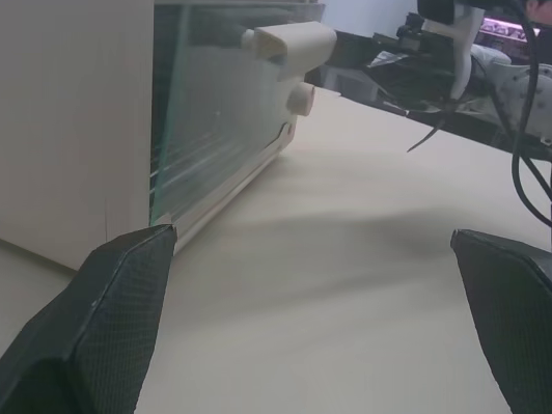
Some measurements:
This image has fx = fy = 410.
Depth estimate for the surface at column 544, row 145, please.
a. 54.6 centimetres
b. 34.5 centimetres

b.

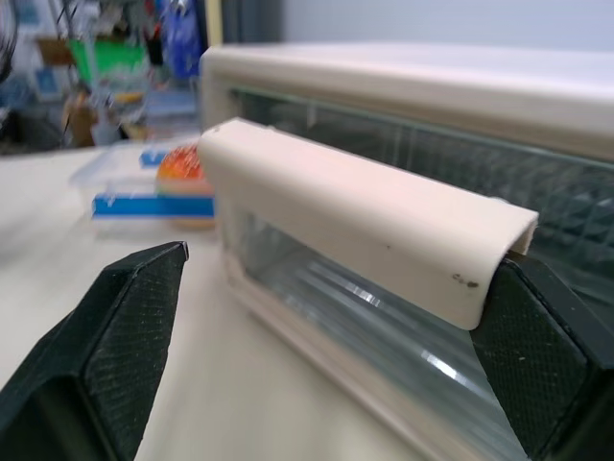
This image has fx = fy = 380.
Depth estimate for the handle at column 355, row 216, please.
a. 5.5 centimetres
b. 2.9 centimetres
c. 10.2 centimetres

c.

